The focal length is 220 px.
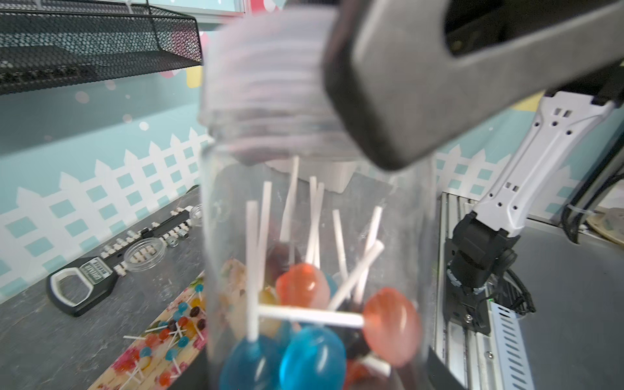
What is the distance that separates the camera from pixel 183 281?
42.8cm

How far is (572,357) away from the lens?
1.107 feet

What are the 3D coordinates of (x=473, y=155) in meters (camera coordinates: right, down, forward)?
(0.445, -0.088, 0.613)

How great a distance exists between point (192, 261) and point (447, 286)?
0.522 meters

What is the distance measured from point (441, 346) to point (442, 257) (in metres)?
0.186

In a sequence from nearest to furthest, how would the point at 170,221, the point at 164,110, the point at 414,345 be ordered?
the point at 414,345
the point at 170,221
the point at 164,110

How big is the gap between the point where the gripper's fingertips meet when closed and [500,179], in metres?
0.387

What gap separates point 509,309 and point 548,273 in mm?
157

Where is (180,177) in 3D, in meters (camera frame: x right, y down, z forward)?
(-0.424, -0.034, 0.683)

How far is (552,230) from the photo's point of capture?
56.2 cm

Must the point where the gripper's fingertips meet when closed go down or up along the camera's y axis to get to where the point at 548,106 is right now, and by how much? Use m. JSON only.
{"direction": "up", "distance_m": 0.157}

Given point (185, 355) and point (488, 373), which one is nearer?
point (185, 355)

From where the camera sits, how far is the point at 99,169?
50.2 cm

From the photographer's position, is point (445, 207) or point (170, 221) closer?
point (170, 221)

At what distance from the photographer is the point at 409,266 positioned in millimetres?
93

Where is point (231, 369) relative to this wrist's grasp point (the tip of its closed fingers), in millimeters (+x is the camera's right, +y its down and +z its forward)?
(-22, -5, -37)

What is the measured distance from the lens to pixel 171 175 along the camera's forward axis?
65.5 cm

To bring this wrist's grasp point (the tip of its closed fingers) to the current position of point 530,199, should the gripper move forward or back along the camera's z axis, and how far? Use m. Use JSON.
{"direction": "forward", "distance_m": 0.226}

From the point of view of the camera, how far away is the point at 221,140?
0.212 ft

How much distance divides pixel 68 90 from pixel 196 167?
33.3 centimetres

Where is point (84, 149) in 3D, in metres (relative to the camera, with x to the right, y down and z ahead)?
(-0.499, -0.081, 0.471)

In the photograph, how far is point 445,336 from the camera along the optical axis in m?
0.360

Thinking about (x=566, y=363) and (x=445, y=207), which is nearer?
(x=566, y=363)

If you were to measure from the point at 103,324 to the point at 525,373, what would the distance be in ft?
2.177

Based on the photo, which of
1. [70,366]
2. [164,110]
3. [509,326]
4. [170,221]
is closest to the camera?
[70,366]

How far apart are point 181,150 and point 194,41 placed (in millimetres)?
319

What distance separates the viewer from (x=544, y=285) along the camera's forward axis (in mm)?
436
